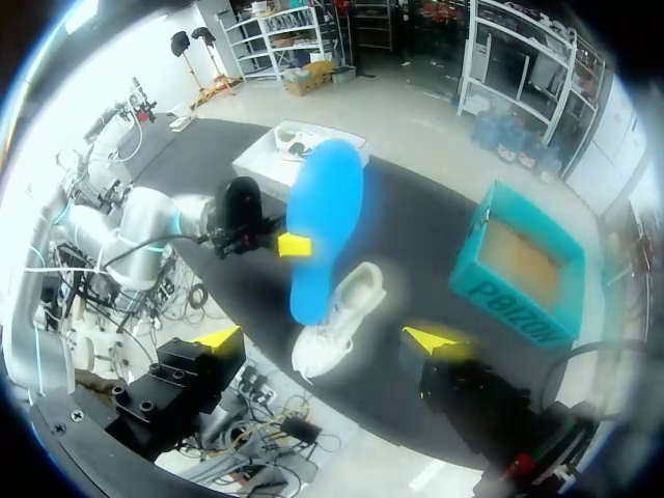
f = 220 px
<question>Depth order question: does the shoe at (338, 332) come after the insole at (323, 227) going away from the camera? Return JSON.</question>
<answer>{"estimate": true}</answer>
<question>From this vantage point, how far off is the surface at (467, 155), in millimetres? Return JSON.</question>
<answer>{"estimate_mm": 1653}</answer>
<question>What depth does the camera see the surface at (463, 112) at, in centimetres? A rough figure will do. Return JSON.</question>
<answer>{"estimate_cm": 199}</answer>
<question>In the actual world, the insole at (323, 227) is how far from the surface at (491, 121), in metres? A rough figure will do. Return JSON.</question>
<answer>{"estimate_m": 2.29}</answer>
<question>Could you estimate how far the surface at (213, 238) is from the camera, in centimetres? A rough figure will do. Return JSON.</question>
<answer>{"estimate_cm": 31}</answer>
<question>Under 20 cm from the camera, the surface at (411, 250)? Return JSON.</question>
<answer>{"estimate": false}</answer>
